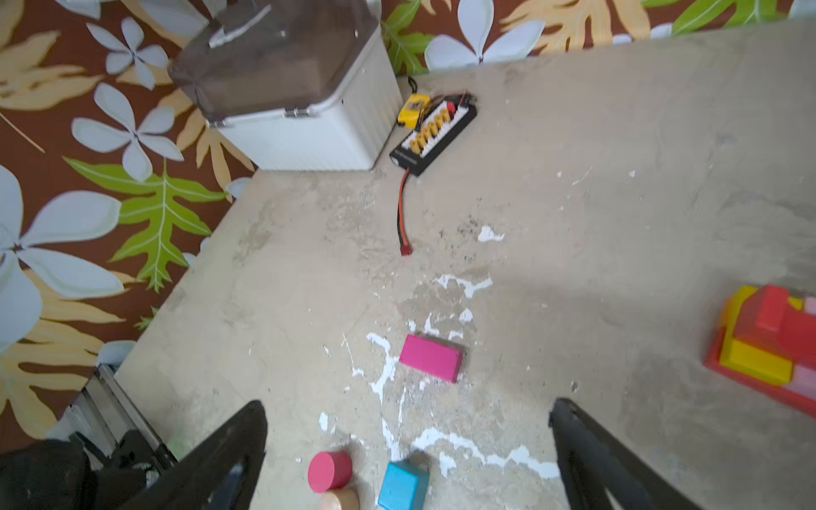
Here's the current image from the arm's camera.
1. Would tapping the yellow block located at (743, 358) from the left move it closer to the middle of the image?
no
2. In a swap of the magenta wooden block located at (437, 360) and the yellow block located at (743, 358), is the yellow block located at (743, 358)'s trip across the image toward the left or right?
left
